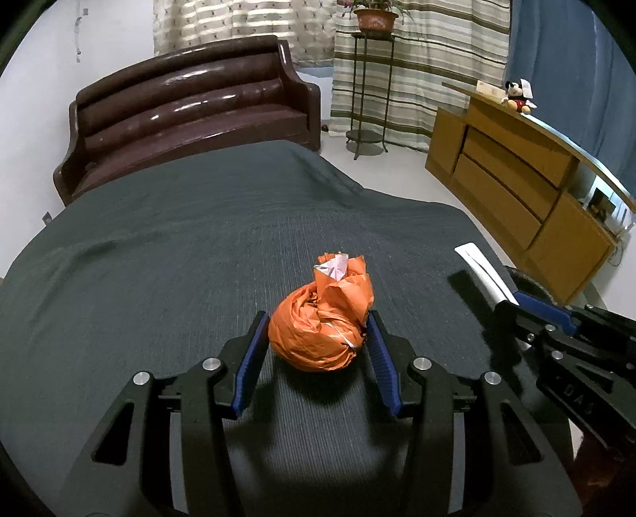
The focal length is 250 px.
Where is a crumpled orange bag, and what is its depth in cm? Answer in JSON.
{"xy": [322, 326], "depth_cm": 10.1}
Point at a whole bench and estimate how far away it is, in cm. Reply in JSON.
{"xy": [192, 109], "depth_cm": 137.5}
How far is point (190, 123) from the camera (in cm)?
140.4
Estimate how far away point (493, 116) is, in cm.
82.3
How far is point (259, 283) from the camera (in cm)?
18.2
